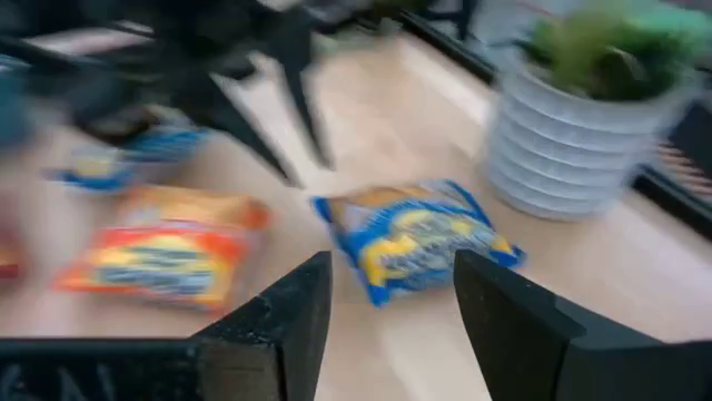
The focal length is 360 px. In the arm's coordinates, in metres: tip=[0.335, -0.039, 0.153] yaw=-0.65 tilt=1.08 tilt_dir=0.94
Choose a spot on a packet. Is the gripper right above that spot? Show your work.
Packet: at (402, 227)
Where the gripper would land: below the picture
Gap right in the picture ≈ 0.016 m
Gap up in the picture ≈ 0.101 m
Picture right, in the arm's axes = (cos(yaw), sin(yaw)) = (cos(-0.65), sin(-0.65)) = (0.796, -0.605)
Picture up, in the arm's axes = (-sin(yaw), cos(yaw)) = (0.605, 0.796)
Move = gap right · picture right + gap up · picture up = 0.016 · (0.796, -0.605) + 0.101 · (0.605, 0.796) = (0.074, 0.071) m
New position = tip + move = (0.335, -0.039) + (0.074, 0.071) = (0.409, 0.032) m
Length of the move = √(0.074² + 0.071²) = 0.103 m
Lined up (within 0.02 m)? 0.103 ≥ 0.02, so no
